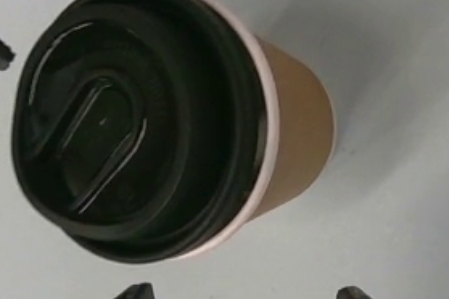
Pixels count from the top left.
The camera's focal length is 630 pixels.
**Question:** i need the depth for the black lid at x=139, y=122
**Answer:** 186 mm

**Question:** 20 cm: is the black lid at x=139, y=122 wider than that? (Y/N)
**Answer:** N

